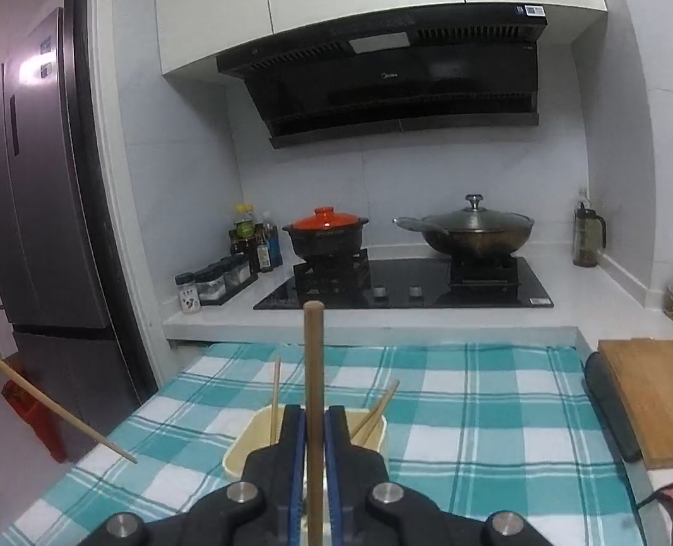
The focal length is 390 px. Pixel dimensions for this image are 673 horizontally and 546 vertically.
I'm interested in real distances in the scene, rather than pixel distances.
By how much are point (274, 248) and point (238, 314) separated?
1.531 ft

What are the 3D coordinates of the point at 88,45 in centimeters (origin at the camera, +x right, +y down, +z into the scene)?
(-62.9, -62.5, 73.3)

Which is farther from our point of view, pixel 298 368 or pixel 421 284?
pixel 421 284

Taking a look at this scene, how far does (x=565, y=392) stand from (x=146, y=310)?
0.98 metres

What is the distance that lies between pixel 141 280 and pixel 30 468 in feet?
5.22

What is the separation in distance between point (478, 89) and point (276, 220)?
85.5cm

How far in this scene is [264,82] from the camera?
1081 mm

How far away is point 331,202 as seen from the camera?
136.4 cm

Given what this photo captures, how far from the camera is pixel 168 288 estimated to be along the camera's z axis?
3.355 feet

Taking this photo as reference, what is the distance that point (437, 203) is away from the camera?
1.26 m

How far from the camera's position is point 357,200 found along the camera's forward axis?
1.34 m

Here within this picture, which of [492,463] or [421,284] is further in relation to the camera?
[421,284]

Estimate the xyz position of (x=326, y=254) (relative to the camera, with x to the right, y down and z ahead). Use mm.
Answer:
(-29, -52, 1083)

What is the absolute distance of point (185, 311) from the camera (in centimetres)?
102.4

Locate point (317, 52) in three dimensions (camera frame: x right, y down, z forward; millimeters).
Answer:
(-43, -614, 948)

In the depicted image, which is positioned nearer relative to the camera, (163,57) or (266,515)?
(266,515)

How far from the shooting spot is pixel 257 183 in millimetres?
1419

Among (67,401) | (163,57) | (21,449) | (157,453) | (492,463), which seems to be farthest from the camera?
(21,449)

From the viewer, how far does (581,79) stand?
95.1 centimetres

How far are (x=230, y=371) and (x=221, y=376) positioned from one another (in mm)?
26

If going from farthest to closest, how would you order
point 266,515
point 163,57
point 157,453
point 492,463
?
point 163,57
point 157,453
point 492,463
point 266,515

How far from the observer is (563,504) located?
353mm

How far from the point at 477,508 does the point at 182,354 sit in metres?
0.88
